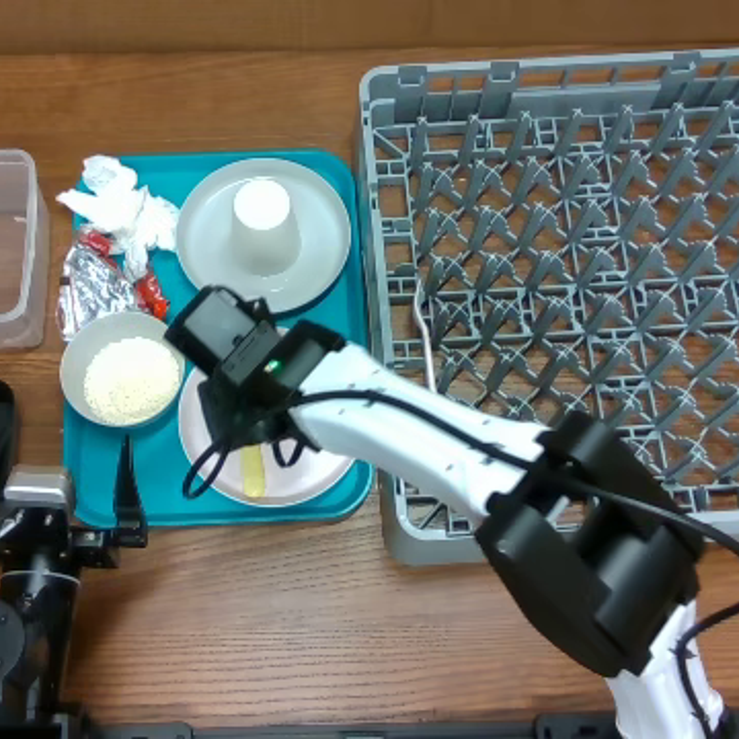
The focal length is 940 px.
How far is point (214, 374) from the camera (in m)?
0.71
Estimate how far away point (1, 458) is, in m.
0.75
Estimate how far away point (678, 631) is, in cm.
54.0
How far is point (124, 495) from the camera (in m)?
0.70
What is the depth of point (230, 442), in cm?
79.8
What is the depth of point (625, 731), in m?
0.67
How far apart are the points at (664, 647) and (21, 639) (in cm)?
38.8
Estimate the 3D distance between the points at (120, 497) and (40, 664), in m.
0.13
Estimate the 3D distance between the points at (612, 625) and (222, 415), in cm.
40.0
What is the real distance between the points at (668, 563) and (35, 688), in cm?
42.7
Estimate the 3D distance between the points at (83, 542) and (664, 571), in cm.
40.2
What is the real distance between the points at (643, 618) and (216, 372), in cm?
35.2
